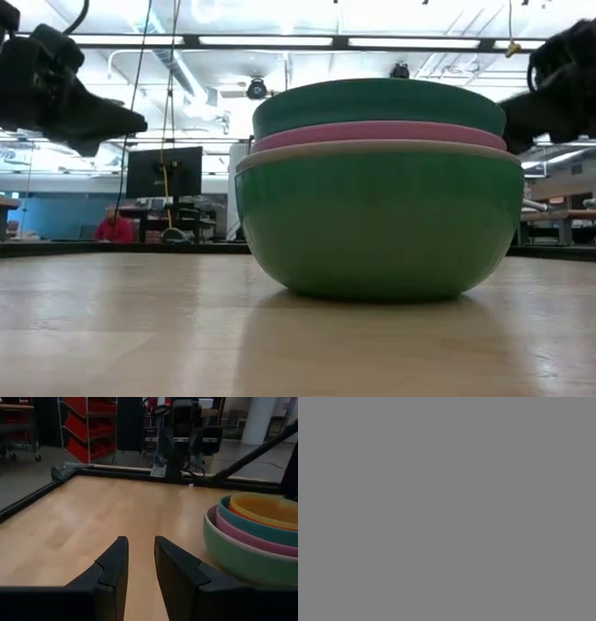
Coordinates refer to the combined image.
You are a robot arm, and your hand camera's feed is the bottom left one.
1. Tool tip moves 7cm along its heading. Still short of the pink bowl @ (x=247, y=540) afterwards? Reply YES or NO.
YES
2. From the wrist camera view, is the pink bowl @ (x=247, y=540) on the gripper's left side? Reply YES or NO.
NO
